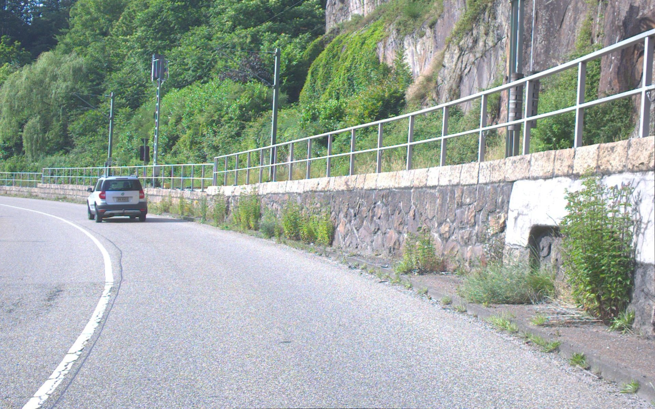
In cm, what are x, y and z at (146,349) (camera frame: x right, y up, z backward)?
(-166, -138, -1088)

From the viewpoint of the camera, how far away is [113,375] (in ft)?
31.1

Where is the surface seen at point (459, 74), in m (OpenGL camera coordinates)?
(5.57, 5.18, -48.42)

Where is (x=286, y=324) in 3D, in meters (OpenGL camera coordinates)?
(-0.42, -1.33, -12.56)

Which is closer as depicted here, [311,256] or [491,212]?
[491,212]

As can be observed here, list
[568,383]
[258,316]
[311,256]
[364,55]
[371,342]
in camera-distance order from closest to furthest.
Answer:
1. [568,383]
2. [371,342]
3. [258,316]
4. [311,256]
5. [364,55]

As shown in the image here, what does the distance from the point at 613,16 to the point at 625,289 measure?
26.2 metres

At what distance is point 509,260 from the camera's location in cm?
1523

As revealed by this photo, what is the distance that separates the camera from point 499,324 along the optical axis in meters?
11.9

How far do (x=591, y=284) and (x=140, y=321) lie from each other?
505cm

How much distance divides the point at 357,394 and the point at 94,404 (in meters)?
1.87

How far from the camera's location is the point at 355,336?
11634mm

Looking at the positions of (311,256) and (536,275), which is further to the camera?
(311,256)

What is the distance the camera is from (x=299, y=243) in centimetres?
2663

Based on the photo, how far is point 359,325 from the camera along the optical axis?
41.2 ft

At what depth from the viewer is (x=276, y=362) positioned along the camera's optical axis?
393 inches

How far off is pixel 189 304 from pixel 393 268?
4989 millimetres

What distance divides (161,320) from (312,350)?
3.11 metres

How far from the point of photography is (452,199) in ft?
60.1

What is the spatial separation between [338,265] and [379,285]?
149 inches

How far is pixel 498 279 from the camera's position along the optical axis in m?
13.5

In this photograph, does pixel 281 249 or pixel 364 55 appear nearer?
pixel 281 249

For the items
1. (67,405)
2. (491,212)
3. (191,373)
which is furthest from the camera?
(491,212)
